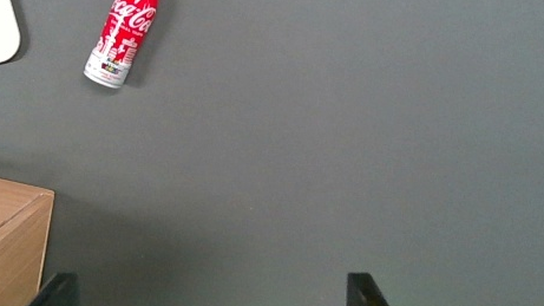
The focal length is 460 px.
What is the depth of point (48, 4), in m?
0.609
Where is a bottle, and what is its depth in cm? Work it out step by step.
Location: (132, 10)
Opposite edges: (111, 6), (150, 24)
Size in pixels = √((150 - 111)² + (24 - 6)²) = 43 px
Actual size ≈ 5.2 cm
Depth = focal length × actual size / size in pixels = 460 × 5.2 / 43 = 55.6 cm
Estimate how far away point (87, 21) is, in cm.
61.4
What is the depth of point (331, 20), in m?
0.617
